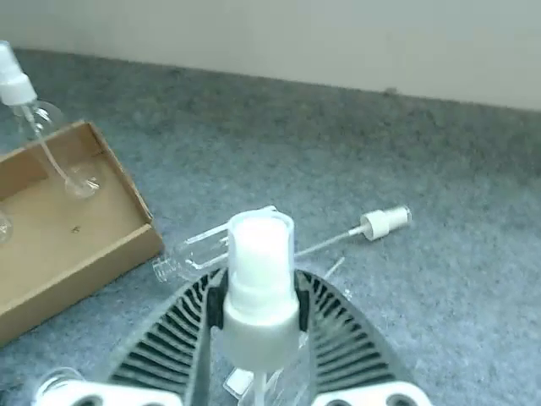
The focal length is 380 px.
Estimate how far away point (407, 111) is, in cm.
42.1
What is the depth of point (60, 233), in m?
0.35
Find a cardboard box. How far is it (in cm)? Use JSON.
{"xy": [70, 245], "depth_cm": 34.3}
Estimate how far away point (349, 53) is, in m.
0.41
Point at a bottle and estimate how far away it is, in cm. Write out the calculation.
Pixel: (40, 118)
Endpoints: (21, 134), (59, 110)
Apparent size = √((59 − 21)² + (134 − 110)²) = 45 px
Physical size ≈ 3.5 cm
Depth = focal length × physical size ÷ apparent size = 380 × 3.5 ÷ 45 = 29.6 cm
